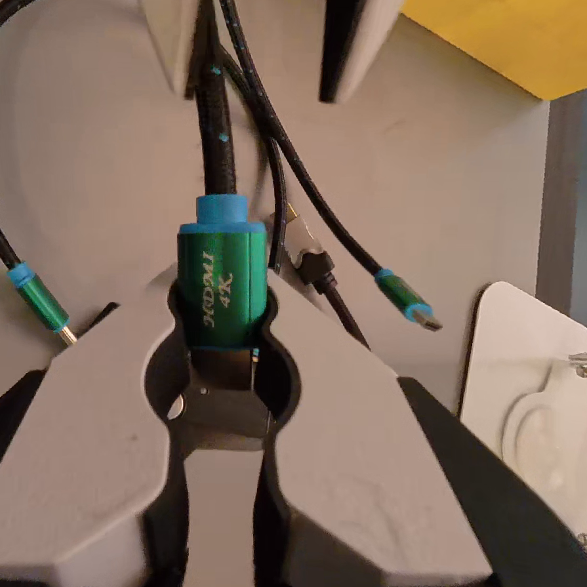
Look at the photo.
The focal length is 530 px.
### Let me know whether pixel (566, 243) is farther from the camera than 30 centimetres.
Yes.

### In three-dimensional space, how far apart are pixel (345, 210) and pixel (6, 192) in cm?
The distance is about 20.3 centimetres.

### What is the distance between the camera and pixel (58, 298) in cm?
Depth: 23.9 centimetres.

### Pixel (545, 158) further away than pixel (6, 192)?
Yes.

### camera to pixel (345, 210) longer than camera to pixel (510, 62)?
No.

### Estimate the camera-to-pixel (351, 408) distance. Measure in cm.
Around 8.9 centimetres.

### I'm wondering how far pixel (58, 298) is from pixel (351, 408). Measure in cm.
Approximately 19.5 centimetres.

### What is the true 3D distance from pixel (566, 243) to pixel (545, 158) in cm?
Somewhere around 7.4 centimetres.

